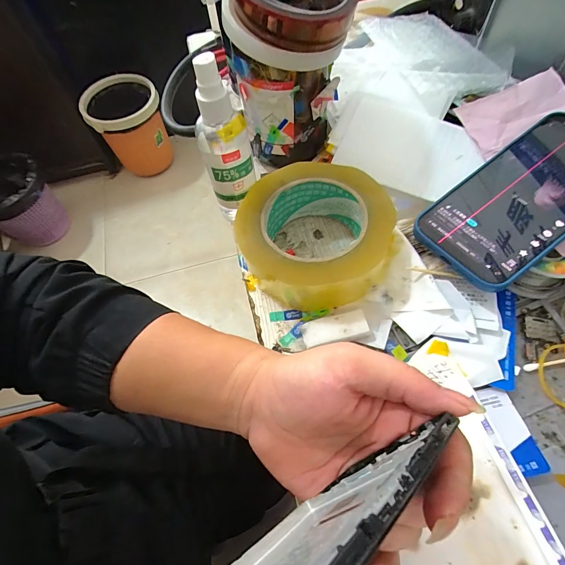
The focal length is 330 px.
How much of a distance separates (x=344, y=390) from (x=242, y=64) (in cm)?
25.3

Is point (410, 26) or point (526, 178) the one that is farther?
point (410, 26)

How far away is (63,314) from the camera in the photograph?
8.28 inches

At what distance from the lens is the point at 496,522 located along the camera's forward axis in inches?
7.43

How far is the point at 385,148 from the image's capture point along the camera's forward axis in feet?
0.96

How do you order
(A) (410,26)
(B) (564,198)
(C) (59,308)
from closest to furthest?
1. (C) (59,308)
2. (B) (564,198)
3. (A) (410,26)

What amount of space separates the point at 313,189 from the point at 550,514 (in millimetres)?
269

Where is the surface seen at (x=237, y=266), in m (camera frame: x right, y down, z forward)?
(-0.164, -0.056, 1.175)

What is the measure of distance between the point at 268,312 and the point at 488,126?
255 millimetres

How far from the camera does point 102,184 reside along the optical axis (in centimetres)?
136.7

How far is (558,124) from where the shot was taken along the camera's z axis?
0.877ft

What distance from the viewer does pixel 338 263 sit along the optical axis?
0.766 ft

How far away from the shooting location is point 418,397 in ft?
0.52

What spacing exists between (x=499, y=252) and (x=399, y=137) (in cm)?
13.5

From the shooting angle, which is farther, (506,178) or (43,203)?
(43,203)

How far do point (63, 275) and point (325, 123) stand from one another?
27.3 cm

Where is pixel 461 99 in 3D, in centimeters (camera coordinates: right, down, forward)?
(16.6, -17.0, 30.3)

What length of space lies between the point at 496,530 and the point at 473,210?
0.21 metres

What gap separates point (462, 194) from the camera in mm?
261

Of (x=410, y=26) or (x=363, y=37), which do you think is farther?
(x=363, y=37)

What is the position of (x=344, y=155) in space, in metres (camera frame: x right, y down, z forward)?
(0.056, -0.115, 0.295)

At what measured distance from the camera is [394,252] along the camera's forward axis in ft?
0.89

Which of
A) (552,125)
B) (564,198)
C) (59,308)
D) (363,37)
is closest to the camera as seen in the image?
(59,308)
